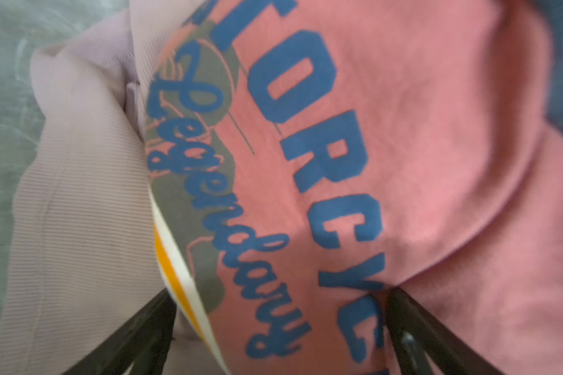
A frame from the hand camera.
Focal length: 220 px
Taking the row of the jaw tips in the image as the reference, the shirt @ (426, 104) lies above it.
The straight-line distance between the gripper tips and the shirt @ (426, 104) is 8.9 centimeters.
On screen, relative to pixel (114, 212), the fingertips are lower.
